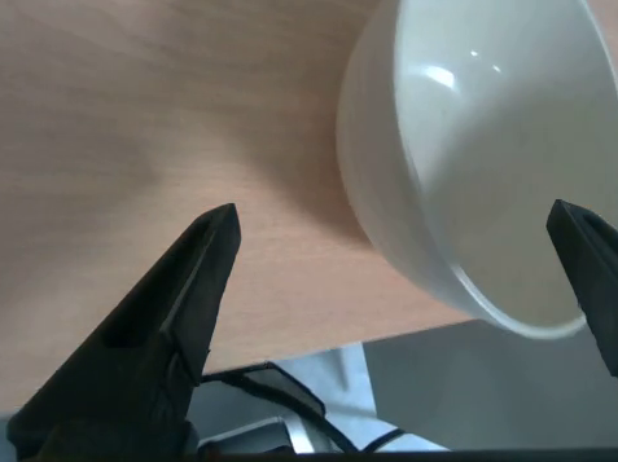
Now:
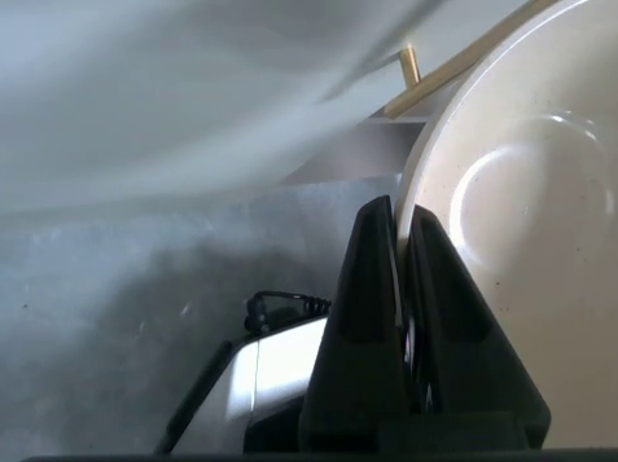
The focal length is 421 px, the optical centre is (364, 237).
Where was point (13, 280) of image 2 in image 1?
out of view
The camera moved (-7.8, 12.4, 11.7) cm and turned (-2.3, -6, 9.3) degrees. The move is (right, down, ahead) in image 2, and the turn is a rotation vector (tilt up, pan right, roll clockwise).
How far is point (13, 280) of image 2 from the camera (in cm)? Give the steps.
In image 1: out of view, so can't triangulate
Estimated depth ≈ 57.5 cm
